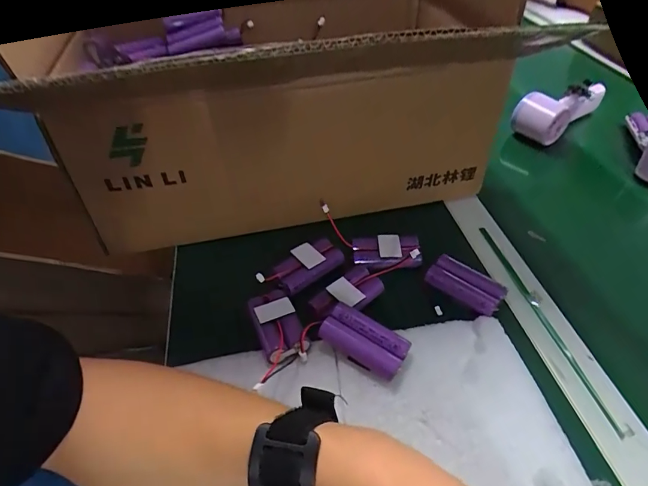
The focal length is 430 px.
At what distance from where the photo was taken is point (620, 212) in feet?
1.88

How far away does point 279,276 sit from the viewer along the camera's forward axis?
15.28 inches

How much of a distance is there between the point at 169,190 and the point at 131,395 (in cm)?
18.9

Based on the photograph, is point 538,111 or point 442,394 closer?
point 442,394

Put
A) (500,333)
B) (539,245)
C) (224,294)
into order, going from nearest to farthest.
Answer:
1. (500,333)
2. (224,294)
3. (539,245)

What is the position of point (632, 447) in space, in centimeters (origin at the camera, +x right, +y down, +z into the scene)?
(21.1, 14.0, 29.2)

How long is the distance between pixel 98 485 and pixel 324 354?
167 millimetres

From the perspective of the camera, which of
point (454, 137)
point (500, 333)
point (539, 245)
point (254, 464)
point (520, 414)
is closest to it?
point (254, 464)

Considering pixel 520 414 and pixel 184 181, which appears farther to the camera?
pixel 184 181

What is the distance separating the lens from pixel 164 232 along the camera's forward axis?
0.42 m

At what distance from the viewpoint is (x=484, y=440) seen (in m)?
0.29

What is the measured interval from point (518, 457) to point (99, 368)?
0.914 feet

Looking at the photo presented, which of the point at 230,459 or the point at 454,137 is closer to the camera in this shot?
the point at 230,459

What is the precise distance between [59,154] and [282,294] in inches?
8.28

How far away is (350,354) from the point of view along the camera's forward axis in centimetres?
33.1

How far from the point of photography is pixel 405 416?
302 mm

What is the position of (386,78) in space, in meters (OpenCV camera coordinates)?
(0.056, -0.147, 0.381)

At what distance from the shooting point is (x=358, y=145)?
50.2cm

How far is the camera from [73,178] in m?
0.36

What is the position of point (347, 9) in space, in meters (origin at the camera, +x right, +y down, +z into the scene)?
(0.031, -0.318, 0.582)

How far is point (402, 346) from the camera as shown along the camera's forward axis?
12.68 inches

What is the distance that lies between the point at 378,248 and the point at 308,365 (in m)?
0.14

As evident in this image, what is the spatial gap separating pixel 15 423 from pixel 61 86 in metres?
0.18
